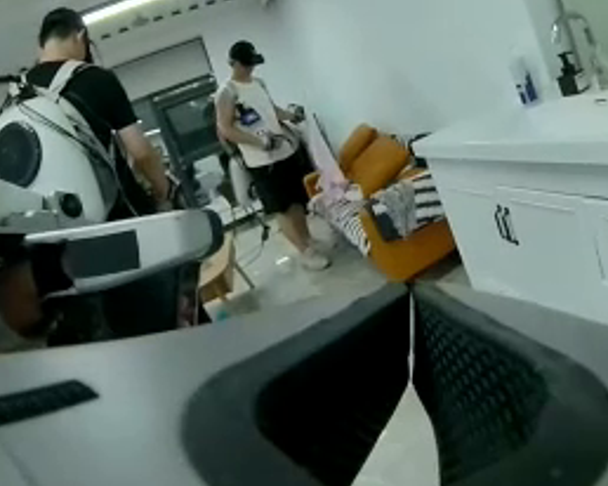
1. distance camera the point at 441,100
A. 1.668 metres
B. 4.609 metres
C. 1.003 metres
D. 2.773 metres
A
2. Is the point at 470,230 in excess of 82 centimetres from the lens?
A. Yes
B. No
A
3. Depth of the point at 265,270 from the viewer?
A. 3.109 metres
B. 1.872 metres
A
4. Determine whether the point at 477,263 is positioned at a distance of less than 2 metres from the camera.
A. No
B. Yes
B
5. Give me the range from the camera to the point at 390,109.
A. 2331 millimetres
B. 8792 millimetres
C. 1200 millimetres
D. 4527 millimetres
A
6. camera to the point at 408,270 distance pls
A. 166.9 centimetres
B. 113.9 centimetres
A
